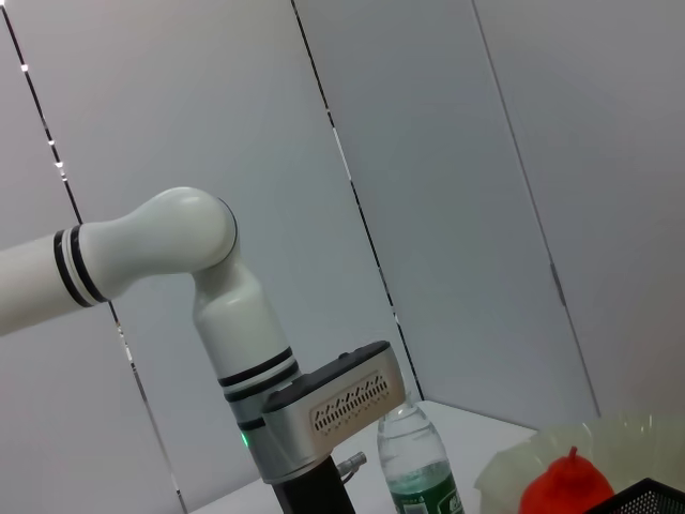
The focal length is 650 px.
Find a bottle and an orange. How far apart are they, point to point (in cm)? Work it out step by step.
Bottle: pixel (412, 471), depth ≈ 57.6 cm
Orange: pixel (565, 487), depth ≈ 54.4 cm
Difference across the image ≈ 12.4 cm
Depth difference = 57.6 − 54.4 = 3.2 cm
Total distance = √(difference across the image² + depth difference²) = √(12.4² + 3.2²) = 12.8 cm
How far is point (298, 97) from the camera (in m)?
1.027
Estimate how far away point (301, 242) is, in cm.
101.2
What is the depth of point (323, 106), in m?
1.044
